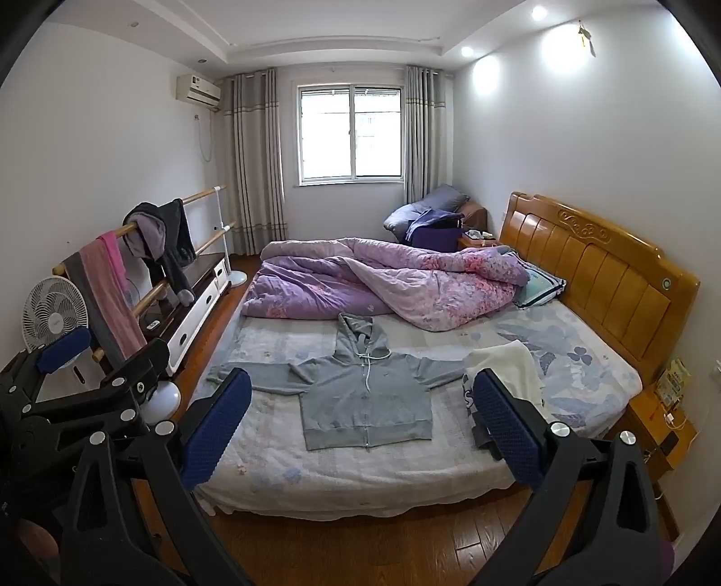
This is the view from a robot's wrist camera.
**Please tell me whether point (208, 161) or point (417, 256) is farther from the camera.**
point (208, 161)

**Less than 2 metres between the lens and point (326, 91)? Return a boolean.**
false

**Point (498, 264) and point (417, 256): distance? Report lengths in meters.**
0.52 metres

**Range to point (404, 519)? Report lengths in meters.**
0.92 metres

